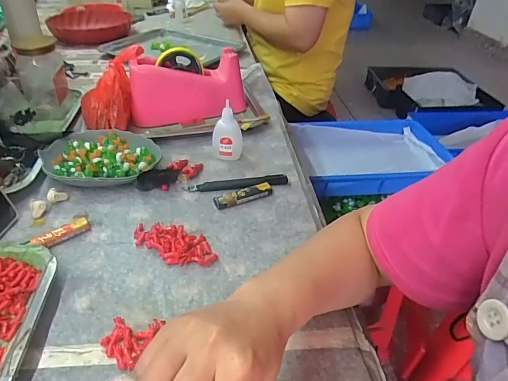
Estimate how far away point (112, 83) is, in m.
0.597
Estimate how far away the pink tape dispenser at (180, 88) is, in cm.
69.0
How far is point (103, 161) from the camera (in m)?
0.557
